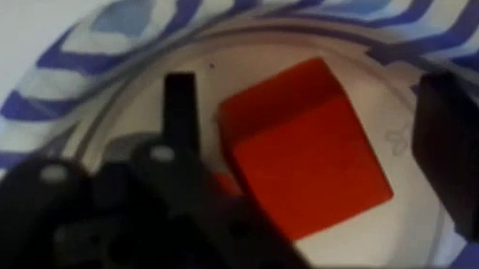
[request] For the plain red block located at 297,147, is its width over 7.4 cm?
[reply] Nope
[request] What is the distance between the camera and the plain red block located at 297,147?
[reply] About 16.8 cm
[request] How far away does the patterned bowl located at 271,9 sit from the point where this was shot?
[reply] About 14.7 cm
